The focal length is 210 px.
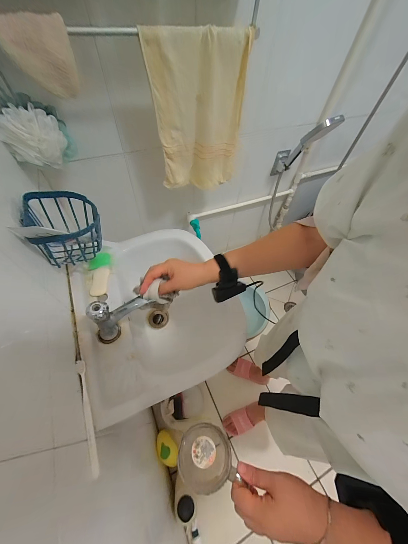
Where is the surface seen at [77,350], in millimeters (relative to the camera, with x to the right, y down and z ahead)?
(-257, 160, 419)

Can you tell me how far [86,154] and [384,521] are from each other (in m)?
0.937

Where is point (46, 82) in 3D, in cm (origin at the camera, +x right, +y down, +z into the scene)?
(-29.5, -35.6, 38.6)

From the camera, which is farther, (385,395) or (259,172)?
(259,172)

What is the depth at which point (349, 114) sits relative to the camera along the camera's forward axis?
91.5cm

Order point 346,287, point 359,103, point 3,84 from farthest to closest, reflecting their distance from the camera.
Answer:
point 359,103, point 3,84, point 346,287

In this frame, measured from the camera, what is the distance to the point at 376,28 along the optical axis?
0.659 meters

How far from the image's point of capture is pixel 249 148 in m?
0.861

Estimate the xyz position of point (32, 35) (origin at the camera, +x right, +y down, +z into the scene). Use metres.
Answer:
(-0.290, -0.401, 0.350)

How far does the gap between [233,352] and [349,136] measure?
1.191 meters

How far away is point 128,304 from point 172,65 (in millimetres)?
565

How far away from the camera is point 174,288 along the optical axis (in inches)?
15.86

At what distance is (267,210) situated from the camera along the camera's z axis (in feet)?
4.165

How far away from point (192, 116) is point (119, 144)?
0.247 m

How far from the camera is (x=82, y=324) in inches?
17.70

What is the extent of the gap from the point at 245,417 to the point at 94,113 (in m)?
1.388

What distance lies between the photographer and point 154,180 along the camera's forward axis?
811 millimetres

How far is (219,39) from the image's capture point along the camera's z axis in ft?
1.423

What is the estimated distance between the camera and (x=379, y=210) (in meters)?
0.208

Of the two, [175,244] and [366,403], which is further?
[175,244]

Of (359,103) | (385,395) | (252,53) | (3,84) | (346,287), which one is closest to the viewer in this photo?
(385,395)

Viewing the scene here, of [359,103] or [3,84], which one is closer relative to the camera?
[3,84]

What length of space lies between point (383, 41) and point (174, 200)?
906 millimetres
